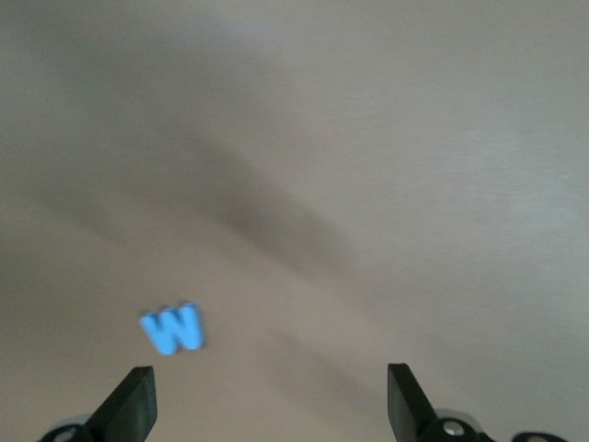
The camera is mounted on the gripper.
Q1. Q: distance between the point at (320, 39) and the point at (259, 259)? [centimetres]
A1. 13.7

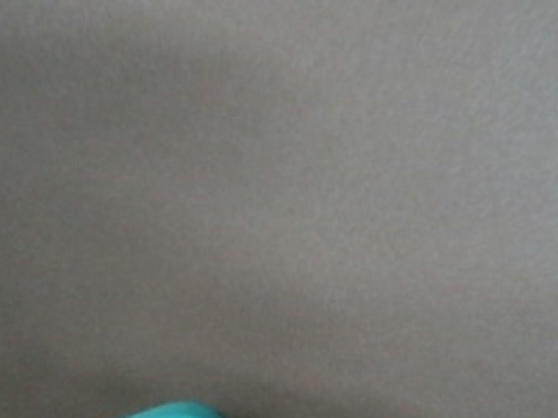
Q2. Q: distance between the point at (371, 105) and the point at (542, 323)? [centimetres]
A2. 5.3

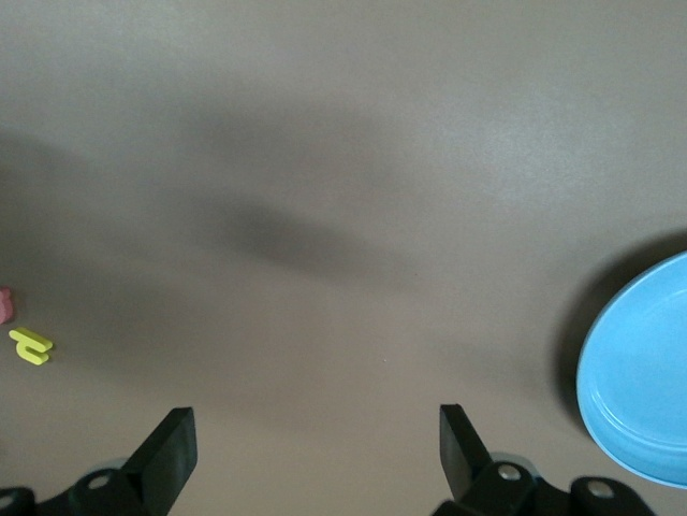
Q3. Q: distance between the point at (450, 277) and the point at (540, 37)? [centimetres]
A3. 16.9

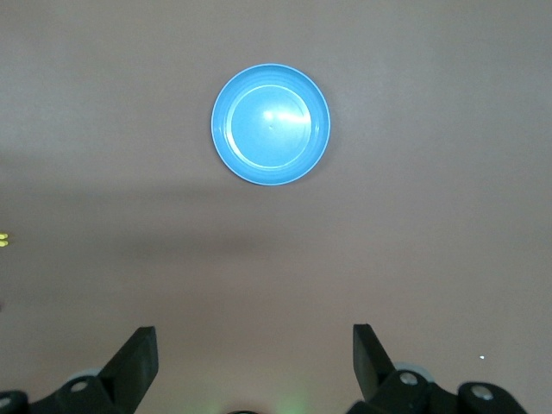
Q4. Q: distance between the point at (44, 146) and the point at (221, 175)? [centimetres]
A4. 31.7

